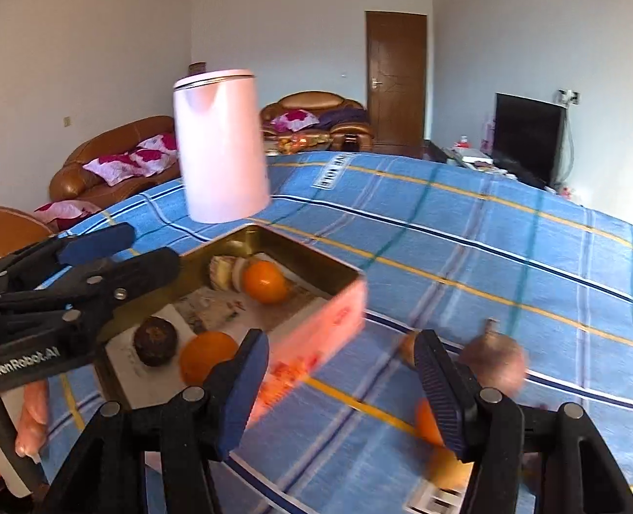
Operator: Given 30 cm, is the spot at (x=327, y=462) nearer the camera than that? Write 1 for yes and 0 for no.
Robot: 1
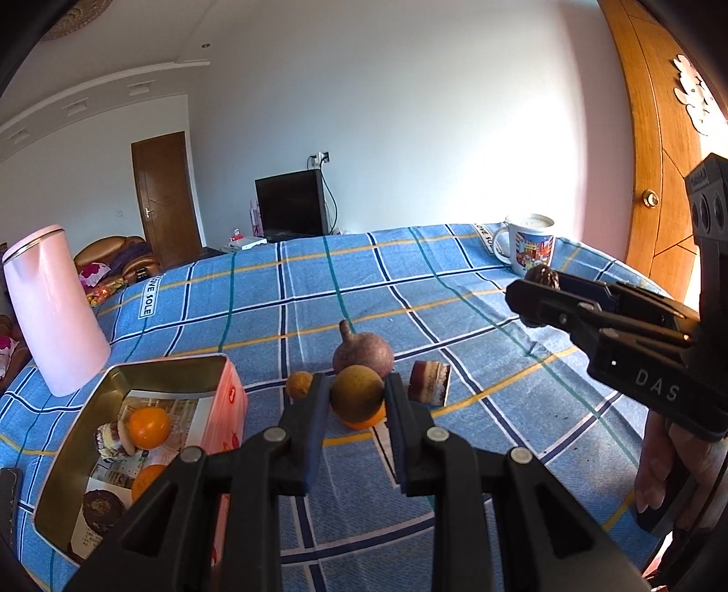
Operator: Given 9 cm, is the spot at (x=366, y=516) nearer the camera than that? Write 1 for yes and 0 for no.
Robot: 0
